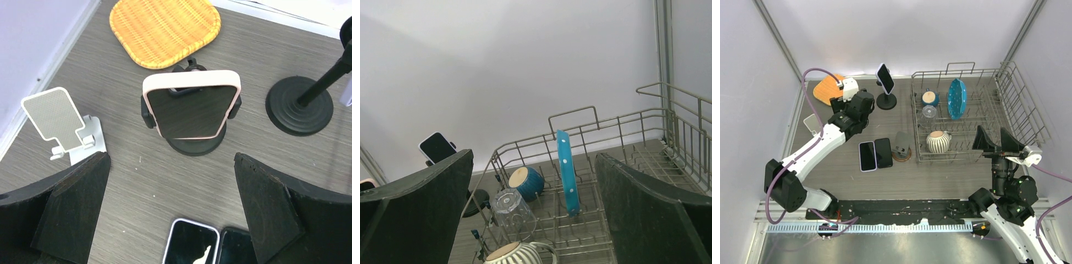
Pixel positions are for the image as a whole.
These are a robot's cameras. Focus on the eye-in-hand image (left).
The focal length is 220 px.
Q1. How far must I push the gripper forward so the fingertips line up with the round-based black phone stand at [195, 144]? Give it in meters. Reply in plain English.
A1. In the gripper's forward direction, the gap from the tips to the round-based black phone stand at [195, 144] measures 0.136 m.

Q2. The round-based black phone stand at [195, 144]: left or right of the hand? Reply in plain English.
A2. Measured against the claw, the round-based black phone stand at [195, 144] lies right.

